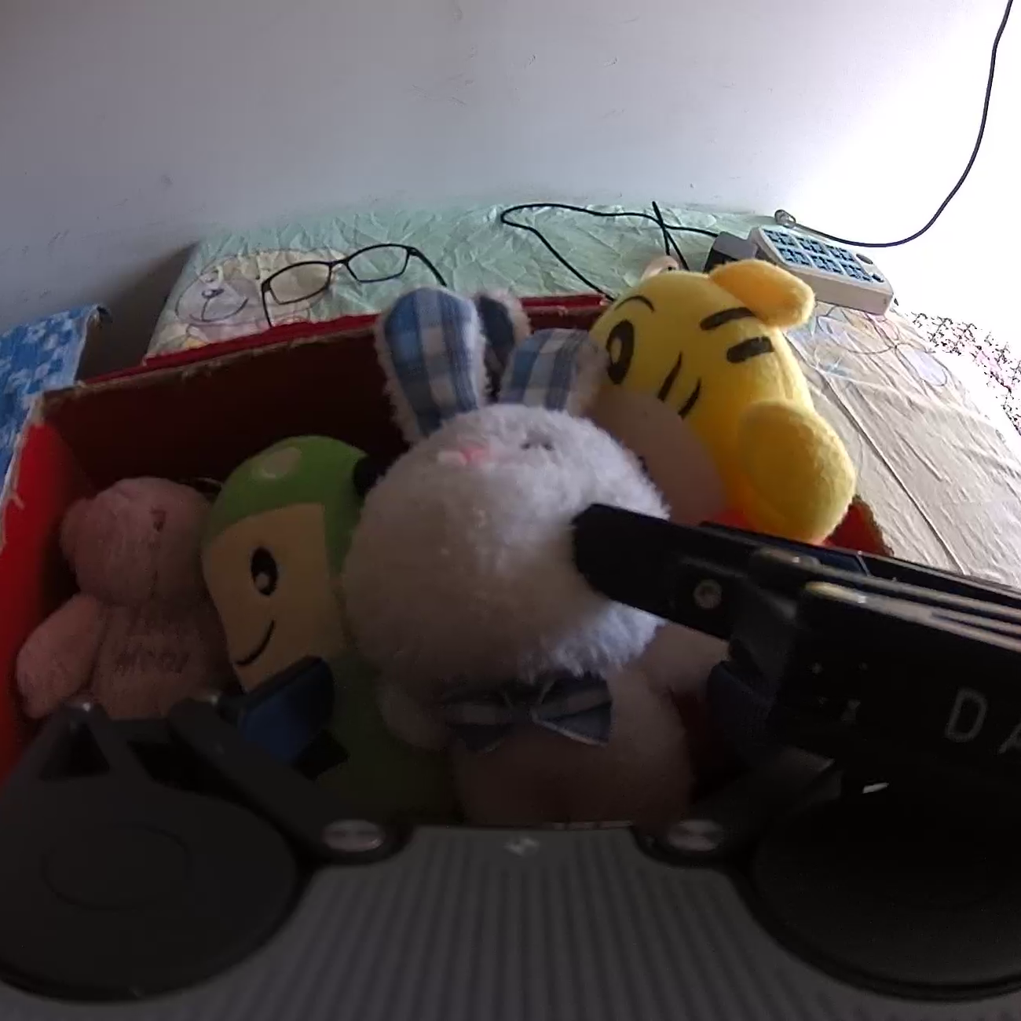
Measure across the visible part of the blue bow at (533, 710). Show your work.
Physical span: about 3.9 cm
Edge pixels: (442, 715), (612, 707)
Span in the image = sqrt((612 - 442)^2 + (715 - 707)^2) = 170 px
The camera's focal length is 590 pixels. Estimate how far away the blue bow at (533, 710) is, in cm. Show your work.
Depth = focal length * physical span / span in the image = 590 * 3.9 / 170 = 13.5 cm
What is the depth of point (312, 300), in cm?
42.4
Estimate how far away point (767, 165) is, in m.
0.587
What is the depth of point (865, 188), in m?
0.626
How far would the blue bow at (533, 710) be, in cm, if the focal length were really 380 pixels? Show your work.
Depth = focal length * physical span / span in the image = 380 * 3.9 / 170 = 8.7 cm
